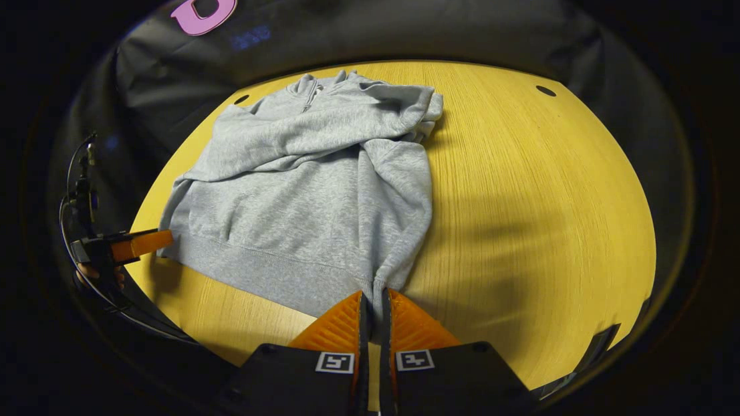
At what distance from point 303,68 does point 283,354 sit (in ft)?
2.282

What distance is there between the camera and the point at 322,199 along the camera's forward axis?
227 mm

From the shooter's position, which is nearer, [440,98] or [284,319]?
[284,319]

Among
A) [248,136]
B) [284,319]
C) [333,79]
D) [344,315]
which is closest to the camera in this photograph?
[344,315]

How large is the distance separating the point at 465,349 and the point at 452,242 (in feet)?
0.450

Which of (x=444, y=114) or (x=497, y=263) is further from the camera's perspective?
(x=444, y=114)

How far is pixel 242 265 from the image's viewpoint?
0.633ft

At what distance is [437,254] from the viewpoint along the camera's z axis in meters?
0.189

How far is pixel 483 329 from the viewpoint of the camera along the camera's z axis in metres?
0.141

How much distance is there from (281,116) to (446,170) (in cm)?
30.3

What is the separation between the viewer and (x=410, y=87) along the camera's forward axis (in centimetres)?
18.6

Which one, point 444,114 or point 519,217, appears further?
point 444,114

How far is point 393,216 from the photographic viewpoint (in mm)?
197

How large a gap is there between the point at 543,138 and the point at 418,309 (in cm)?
34.5

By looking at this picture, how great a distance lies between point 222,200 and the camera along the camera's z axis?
0.785ft

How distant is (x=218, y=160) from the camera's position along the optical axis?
0.249 meters

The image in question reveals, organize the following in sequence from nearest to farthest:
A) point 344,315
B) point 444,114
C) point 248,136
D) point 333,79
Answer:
point 344,315 → point 248,136 → point 444,114 → point 333,79

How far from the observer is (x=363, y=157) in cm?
23.4

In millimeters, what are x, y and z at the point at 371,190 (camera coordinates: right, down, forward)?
(1, -19, 205)

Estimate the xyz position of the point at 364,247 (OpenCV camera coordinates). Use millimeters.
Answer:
(-4, 36, 170)

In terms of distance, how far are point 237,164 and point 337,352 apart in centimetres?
27.9

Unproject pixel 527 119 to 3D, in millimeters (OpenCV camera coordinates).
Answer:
(279, -175, 273)

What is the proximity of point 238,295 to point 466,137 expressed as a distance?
364 millimetres
